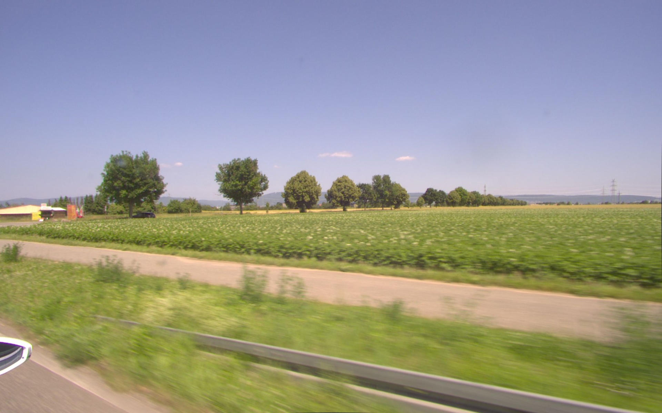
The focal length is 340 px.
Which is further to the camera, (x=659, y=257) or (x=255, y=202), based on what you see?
(x=255, y=202)

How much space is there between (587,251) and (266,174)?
72631 mm

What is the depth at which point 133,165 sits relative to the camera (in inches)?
2173

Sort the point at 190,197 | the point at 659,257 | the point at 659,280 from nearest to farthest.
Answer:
the point at 659,280
the point at 659,257
the point at 190,197

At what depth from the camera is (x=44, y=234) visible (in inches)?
946

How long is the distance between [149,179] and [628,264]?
6214 centimetres

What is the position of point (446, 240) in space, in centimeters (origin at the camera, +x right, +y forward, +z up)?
(410, 1205, -94)

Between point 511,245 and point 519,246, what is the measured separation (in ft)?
2.37

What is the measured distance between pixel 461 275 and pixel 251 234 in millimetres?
10467

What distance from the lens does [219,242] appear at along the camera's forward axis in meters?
14.7

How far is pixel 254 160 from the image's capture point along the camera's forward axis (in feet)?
247

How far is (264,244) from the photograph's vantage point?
13.5 meters

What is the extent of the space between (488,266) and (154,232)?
1626 centimetres

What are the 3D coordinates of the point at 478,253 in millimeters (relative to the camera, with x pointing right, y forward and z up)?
(4339, 10015, -1149)

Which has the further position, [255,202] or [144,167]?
[255,202]

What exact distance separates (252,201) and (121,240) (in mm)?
59899

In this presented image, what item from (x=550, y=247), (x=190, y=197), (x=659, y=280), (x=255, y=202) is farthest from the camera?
(x=255, y=202)

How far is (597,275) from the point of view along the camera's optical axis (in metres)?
7.83

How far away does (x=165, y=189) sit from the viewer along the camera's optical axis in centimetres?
6241

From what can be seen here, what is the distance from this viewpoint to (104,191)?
183 ft

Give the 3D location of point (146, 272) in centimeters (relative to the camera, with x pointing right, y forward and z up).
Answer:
(-494, 905, -154)

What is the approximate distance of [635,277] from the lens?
8018 mm
